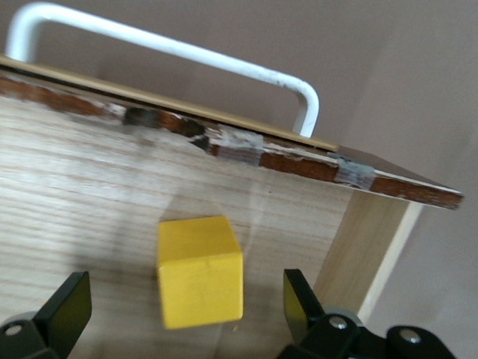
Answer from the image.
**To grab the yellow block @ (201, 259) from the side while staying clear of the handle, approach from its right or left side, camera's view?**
right

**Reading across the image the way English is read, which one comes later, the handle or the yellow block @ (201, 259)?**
the yellow block

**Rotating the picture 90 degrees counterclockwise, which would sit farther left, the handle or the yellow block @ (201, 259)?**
the handle

